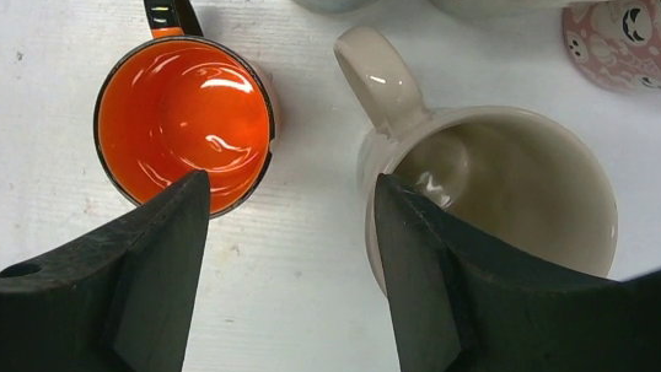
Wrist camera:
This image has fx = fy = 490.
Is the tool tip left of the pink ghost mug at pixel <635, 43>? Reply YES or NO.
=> YES
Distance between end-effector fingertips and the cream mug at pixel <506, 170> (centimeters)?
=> That's about 15.0 cm.
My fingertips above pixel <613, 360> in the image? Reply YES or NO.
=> YES.
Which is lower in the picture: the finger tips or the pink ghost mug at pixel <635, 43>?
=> In the picture, the finger tips appear lower than the pink ghost mug at pixel <635, 43>.
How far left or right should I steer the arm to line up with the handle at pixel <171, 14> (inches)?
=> Looks like 2.4 in to the left.
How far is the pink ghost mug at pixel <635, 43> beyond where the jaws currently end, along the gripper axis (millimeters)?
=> Around 98 mm forward.
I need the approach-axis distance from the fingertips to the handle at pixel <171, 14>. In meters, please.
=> About 0.110 m along the axis.
